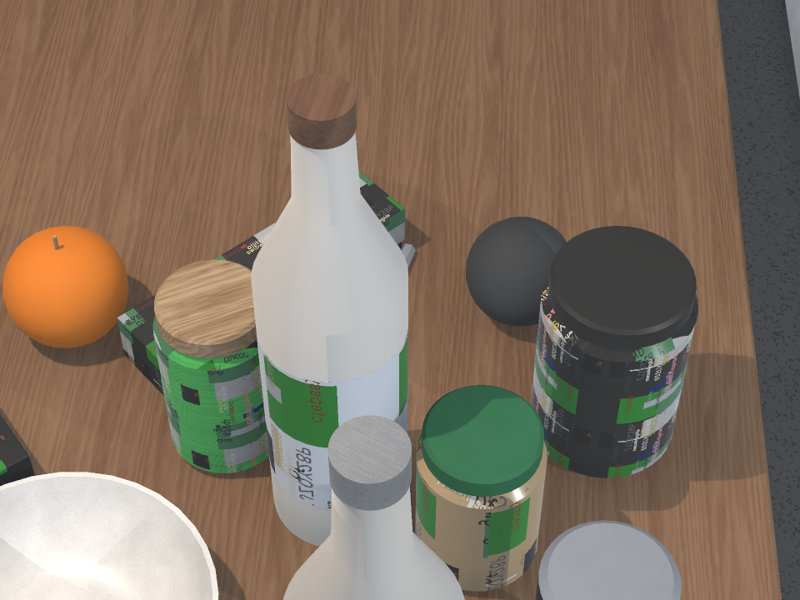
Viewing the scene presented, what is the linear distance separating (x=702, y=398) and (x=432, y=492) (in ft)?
0.72

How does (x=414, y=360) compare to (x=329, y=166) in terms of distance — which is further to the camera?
(x=414, y=360)

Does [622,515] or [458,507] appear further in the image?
[622,515]

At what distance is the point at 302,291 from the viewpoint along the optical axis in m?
0.77

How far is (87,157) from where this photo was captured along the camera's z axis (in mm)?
1118

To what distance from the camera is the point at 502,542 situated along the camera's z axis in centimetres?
85.8

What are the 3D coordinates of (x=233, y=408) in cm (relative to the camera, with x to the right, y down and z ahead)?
(-9.0, 5.9, 89.9)

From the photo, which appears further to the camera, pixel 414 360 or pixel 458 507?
pixel 414 360

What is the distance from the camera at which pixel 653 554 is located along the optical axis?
2.531 feet

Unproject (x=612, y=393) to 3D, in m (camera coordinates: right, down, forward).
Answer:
(0.113, 0.050, 0.881)

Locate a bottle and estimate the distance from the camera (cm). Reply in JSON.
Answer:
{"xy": [326, 307], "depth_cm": 76.9}

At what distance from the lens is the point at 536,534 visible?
885 millimetres

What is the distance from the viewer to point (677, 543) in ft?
3.01

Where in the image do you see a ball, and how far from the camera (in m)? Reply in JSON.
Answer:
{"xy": [512, 268], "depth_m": 0.973}

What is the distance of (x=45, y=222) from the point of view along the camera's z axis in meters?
1.08

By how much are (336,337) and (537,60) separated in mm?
465

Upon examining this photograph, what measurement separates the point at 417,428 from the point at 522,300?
0.10 m

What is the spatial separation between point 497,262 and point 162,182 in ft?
0.84

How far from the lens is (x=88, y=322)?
3.189ft
